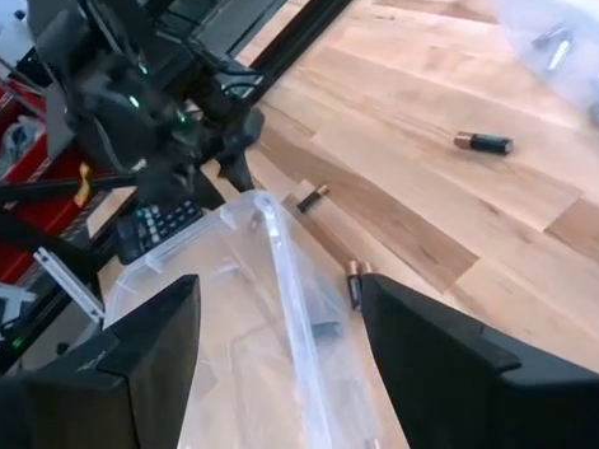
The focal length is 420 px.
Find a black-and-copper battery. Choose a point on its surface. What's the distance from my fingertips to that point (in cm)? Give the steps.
Where the fingertips would meet: at (288, 292), depth: about 10.9 cm
Black-and-copper battery: at (482, 143), depth: about 37.5 cm
Ahead = object depth - fingertip depth = 37.5 - 10.9 = 26.6 cm
Right of the fingertips: about 20.3 cm
Down from the fingertips: about -9.0 cm
Distance = sqrt(ahead^2 + right^2 + down^2) = sqrt(26.6^2 + 20.3^2 + (-9.0)^2) = 34.7 cm
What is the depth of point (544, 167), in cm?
34.1
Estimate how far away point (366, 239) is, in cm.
41.5
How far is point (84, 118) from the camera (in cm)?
34.5
